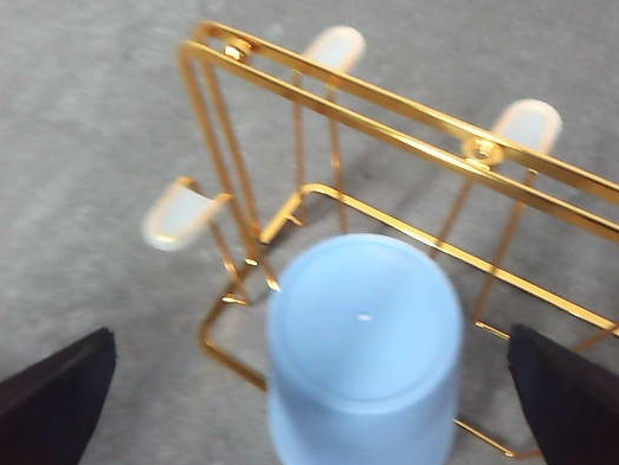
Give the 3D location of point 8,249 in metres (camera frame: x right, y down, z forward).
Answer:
(-0.199, 0.011, 0.357)

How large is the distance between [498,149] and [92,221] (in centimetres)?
29.0

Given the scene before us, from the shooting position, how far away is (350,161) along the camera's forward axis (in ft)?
1.197

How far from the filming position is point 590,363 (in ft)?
0.335

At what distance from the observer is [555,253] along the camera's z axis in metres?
0.319

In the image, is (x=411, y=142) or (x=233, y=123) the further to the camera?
(x=233, y=123)

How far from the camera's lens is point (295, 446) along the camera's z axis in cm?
19.4

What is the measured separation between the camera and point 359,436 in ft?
0.508

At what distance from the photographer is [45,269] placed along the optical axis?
347mm

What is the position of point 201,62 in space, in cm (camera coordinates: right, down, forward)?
(-4.1, -6.5, 20.3)

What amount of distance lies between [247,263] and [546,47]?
10.80 inches

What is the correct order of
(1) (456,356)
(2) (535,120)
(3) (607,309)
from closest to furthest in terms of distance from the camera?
1. (1) (456,356)
2. (2) (535,120)
3. (3) (607,309)

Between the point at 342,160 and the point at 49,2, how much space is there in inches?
12.78

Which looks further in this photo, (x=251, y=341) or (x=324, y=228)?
(x=324, y=228)

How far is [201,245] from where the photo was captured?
1.128 ft

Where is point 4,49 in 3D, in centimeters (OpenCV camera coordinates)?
(-26.2, -15.8, 45.6)

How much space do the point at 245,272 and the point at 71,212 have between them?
0.134 m

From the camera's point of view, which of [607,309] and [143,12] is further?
[143,12]

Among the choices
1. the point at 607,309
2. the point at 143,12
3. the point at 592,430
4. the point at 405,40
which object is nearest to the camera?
the point at 592,430

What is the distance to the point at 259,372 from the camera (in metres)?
0.301

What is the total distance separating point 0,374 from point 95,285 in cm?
7.1

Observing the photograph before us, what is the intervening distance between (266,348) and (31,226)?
0.614 ft

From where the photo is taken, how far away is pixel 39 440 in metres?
0.096
